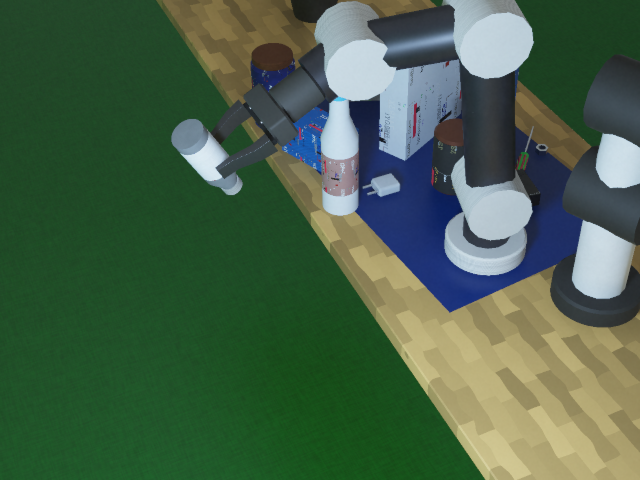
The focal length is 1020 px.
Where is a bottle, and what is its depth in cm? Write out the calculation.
Pixel: (340, 160)
Endpoints: (321, 156), (358, 156)
Size in pixels = 358 - 321 = 37 px
Real size ≈ 5.8 cm
Depth = focal length × real size / size in pixels = 1020 × 5.8 / 37 = 159.9 cm
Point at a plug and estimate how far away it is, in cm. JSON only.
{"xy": [384, 185], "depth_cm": 170.4}
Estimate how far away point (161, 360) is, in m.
2.281
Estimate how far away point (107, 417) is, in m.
2.166
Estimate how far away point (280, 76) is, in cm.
177.1
